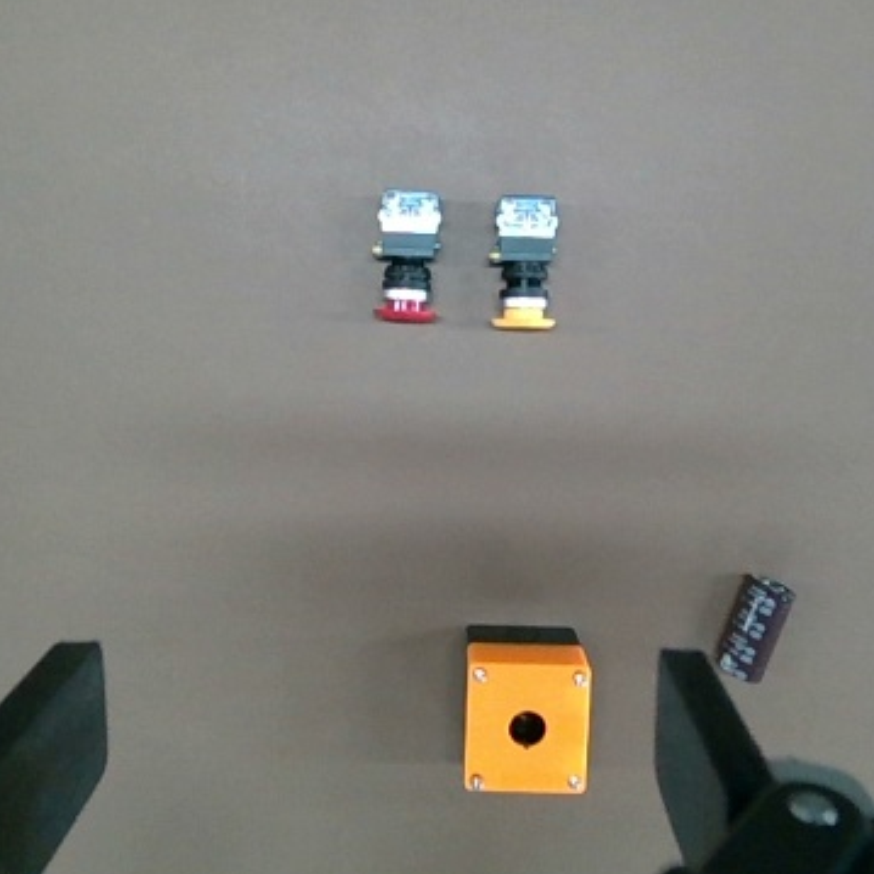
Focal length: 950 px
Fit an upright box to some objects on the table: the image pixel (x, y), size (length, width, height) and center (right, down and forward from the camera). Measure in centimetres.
- yellow push button switch: [529, 690], [8.2, 7.2, 6.3], [5.4, 16.3, 60.4] cm

